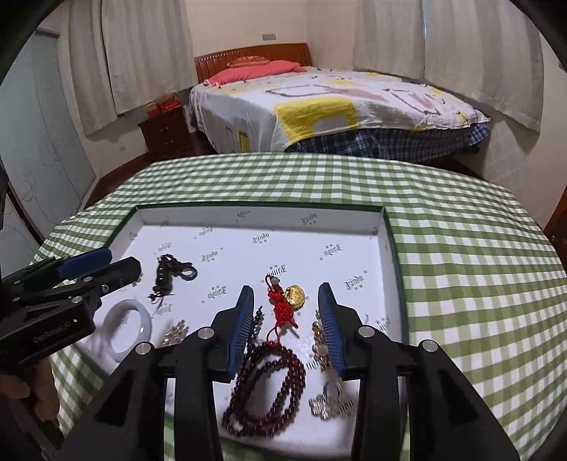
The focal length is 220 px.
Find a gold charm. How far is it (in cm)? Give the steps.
Location: (294, 293)
Edges: (289, 286), (302, 306)
Span in pixels = √((302 - 289)² + (306 - 286)²) = 24 px
True span ≈ 2.0 cm
Distance from the camera = focal length × true span / span in pixels = 220 × 2.0 / 24 = 18.3 cm
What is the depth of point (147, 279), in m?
0.207
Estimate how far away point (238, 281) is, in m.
0.198
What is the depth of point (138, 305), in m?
0.176
